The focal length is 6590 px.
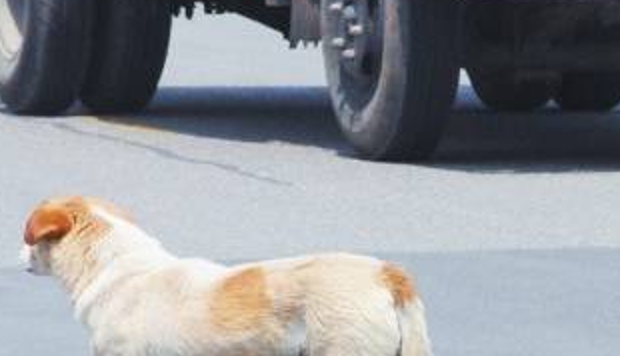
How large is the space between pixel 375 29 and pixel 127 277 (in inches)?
416

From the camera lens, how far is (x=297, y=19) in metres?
24.6

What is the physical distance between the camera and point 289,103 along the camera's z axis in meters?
29.7

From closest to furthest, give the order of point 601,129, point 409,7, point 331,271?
point 331,271 < point 409,7 < point 601,129

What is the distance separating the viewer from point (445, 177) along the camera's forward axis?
75.1 ft

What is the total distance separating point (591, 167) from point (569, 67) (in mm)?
419

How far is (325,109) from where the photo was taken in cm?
2914

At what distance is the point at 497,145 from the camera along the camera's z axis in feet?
83.8

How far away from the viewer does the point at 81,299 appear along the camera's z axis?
1297 cm

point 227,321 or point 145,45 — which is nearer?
point 227,321

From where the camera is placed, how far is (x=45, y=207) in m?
13.2

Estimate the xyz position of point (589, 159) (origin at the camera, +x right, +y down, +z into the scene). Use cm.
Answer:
(104, -7, 2446)

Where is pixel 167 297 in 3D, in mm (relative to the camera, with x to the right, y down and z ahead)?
(-275, 229, 12705)

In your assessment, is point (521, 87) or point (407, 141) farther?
point (521, 87)

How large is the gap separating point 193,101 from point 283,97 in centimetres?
57

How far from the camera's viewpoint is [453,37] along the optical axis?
22.9m

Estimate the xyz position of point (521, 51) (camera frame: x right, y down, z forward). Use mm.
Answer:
(755, -455, 23608)

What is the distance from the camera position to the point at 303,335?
12358 mm

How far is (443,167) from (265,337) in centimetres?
1120

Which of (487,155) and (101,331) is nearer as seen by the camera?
(101,331)

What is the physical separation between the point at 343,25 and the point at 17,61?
441 centimetres

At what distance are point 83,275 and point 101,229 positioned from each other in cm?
17

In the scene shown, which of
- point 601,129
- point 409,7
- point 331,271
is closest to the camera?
point 331,271
